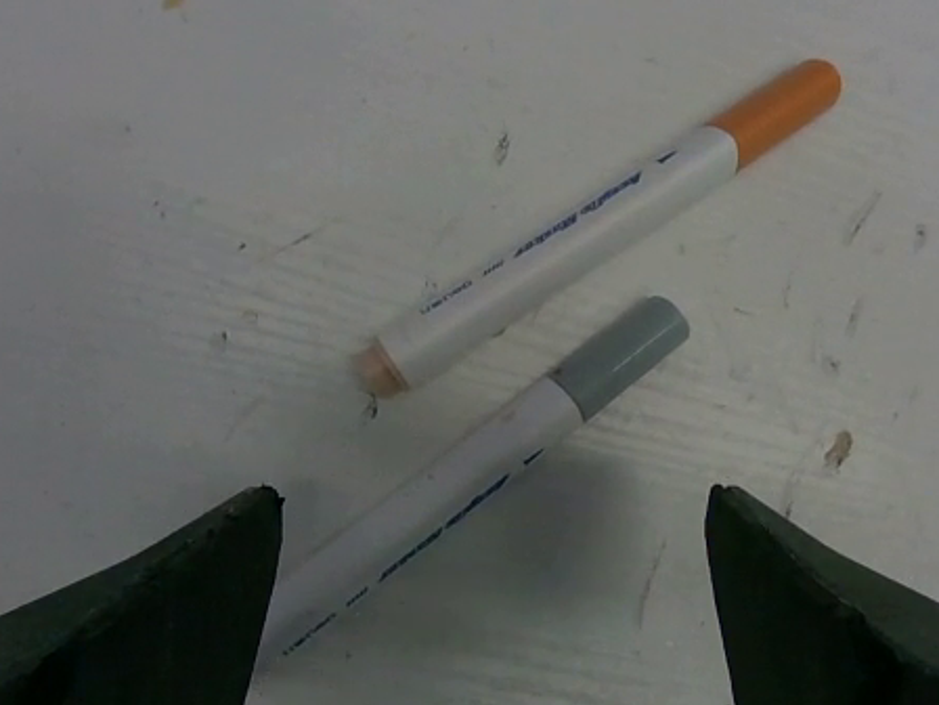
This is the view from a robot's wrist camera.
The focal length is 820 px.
Determine the axial distance between the fingertips and the white pen near (489, 456). Round it.
2 cm.
Sighting down the gripper, is the white pen near (489, 456) within 3 cm of that line? (yes/no)
Yes.
